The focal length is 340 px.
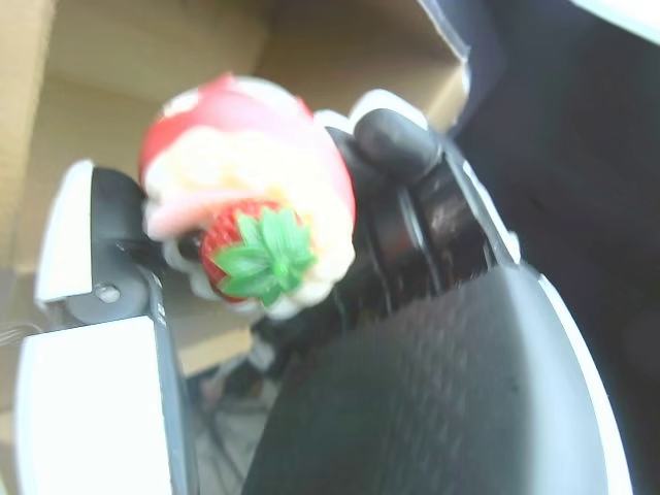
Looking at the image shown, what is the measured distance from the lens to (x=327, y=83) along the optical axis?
252 mm

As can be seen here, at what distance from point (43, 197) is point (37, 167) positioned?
26 millimetres

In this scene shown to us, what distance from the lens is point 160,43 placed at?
238mm

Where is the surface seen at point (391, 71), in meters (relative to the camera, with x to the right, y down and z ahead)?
(0.025, -0.126, 0.223)

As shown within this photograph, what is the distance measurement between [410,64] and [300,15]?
111mm

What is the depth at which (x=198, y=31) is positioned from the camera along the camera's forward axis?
0.248 meters

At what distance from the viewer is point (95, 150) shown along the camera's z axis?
0.248 meters

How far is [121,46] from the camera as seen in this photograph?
0.225 meters

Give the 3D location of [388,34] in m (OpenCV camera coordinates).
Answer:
(0.023, -0.149, 0.221)

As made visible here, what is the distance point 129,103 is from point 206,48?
0.235 ft

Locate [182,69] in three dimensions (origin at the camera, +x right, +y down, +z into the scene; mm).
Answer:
(-131, -149, 259)

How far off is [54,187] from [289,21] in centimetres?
21.9

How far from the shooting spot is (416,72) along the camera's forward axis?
0.700 feet

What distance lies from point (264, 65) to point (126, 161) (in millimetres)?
137

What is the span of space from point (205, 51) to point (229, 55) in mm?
20

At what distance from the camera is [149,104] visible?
0.256 meters

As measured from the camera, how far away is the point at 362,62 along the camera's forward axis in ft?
0.769

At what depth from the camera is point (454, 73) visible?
0.201m
